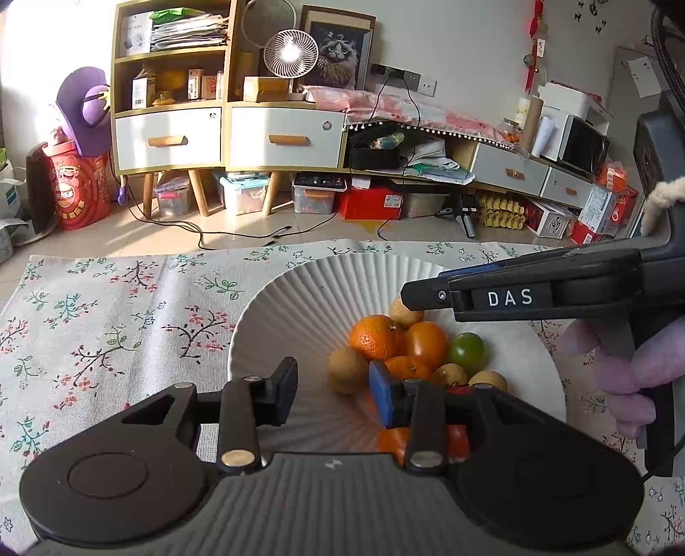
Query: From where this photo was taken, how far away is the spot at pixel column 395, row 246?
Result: Approx. 34.4 cm.
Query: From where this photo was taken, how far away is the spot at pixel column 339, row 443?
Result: Approx. 15.0 cm.
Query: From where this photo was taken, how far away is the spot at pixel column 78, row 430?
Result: Approx. 13.5 cm.
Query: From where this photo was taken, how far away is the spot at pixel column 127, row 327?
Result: Approx. 20.6 cm.
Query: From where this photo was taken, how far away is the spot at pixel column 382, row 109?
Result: Approx. 92.4 cm.
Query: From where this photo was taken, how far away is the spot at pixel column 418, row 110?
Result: Approx. 96.7 cm.
